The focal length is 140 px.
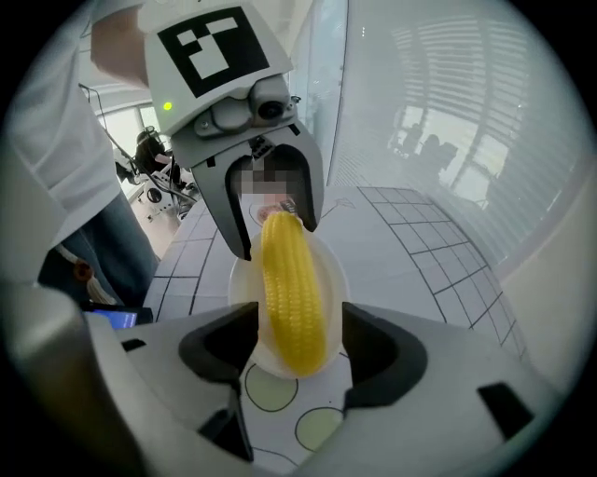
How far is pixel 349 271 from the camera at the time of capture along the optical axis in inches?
6.62

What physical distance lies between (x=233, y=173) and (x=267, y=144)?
0.039 m

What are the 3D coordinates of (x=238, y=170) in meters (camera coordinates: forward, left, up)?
(0.111, 0.051, 0.057)

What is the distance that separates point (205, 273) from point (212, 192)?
4.46 inches

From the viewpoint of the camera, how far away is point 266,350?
101 mm

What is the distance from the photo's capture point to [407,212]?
251 mm

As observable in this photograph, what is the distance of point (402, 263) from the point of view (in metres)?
0.172

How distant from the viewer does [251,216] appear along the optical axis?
248 millimetres

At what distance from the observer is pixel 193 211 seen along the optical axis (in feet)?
0.818

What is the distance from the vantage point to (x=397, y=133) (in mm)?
365

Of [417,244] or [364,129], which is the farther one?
[364,129]

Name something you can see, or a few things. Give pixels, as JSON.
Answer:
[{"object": "cob", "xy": [291, 293]}]

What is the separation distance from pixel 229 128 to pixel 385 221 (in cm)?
26.5

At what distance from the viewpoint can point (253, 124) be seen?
0.089m

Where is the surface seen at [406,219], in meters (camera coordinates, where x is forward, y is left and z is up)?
(0.236, -0.216, 0.032)

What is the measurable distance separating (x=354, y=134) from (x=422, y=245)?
71.2 centimetres

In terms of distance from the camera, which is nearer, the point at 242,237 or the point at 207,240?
the point at 242,237

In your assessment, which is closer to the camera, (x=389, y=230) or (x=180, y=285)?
(x=180, y=285)
